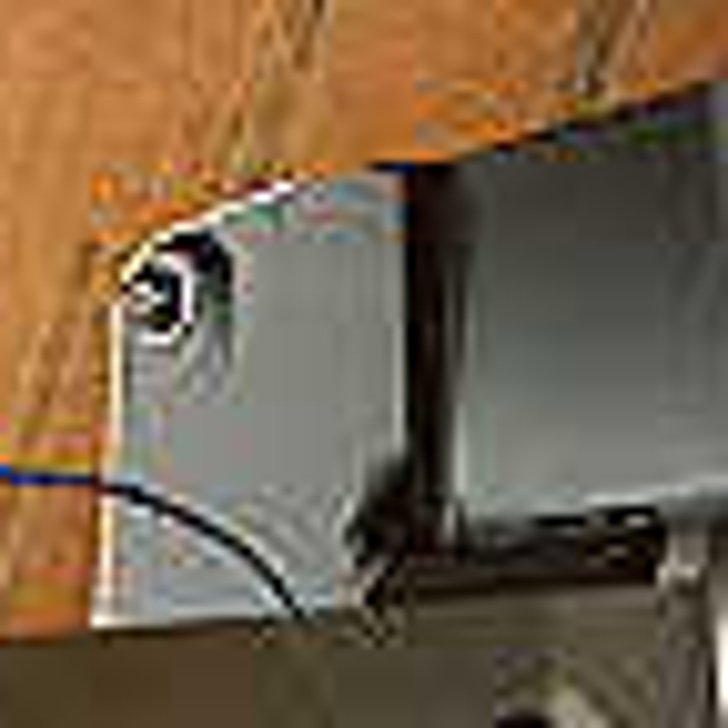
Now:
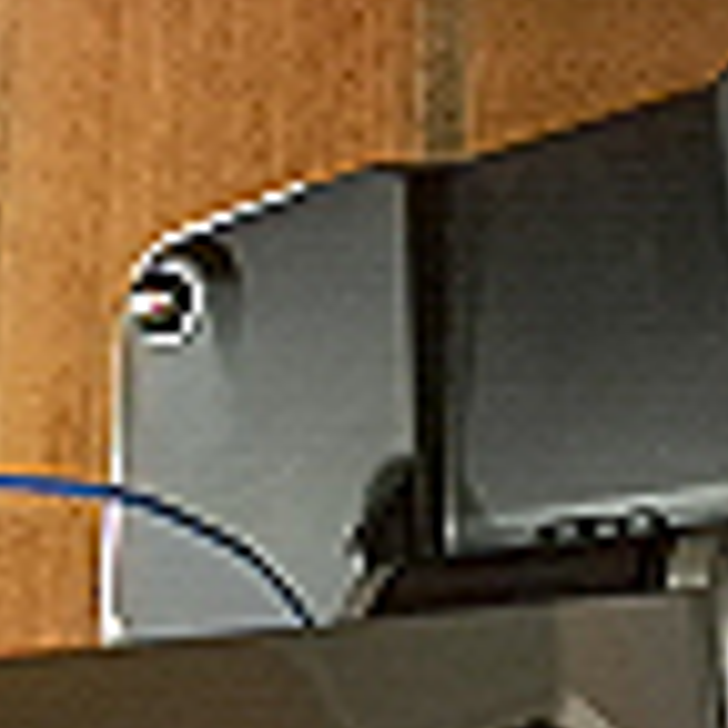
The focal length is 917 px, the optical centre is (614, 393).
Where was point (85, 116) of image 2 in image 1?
[135, 8]
